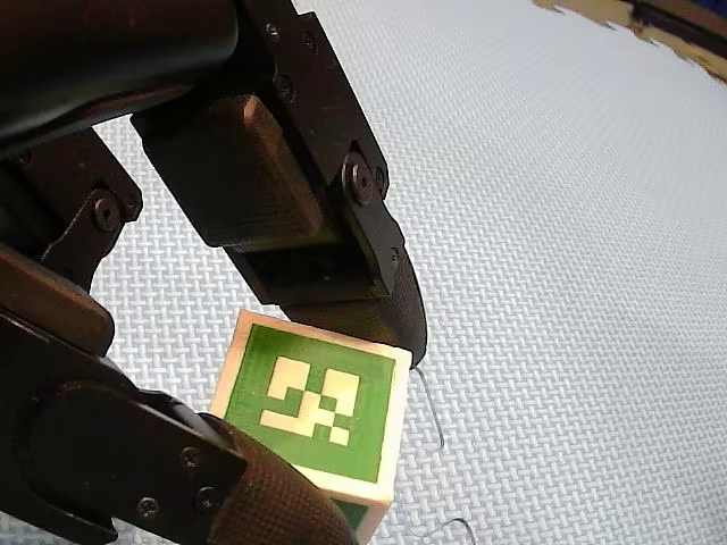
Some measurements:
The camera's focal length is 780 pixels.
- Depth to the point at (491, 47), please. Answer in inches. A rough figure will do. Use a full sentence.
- The point at (491, 47) appears at a camera distance of 18 in.
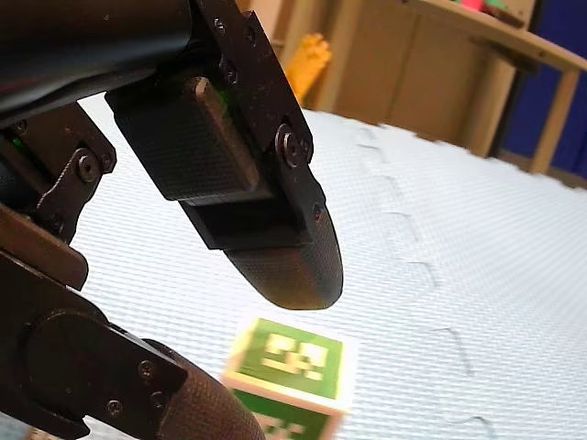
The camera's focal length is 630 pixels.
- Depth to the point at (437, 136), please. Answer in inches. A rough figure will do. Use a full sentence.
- The point at (437, 136) appears at a camera distance of 96 in.
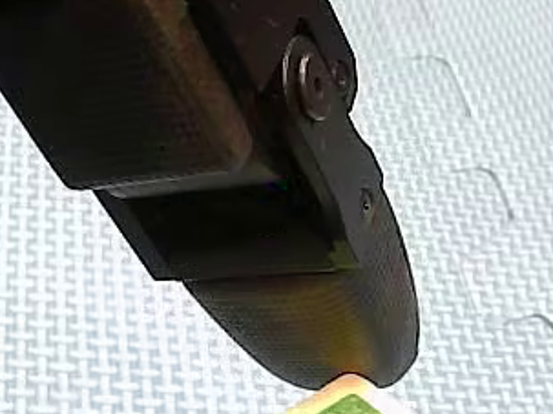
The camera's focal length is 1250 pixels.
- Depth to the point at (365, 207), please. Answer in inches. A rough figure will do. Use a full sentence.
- The point at (365, 207) appears at a camera distance of 6 in.
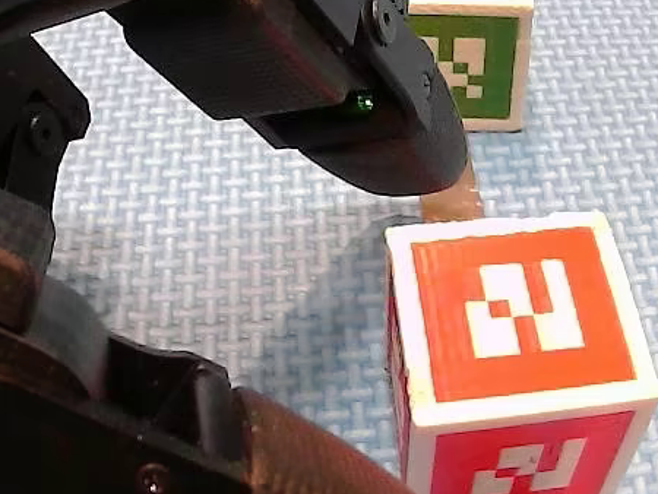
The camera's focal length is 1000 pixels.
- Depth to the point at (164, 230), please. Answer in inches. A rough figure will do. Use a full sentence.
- The point at (164, 230) appears at a camera distance of 7 in.
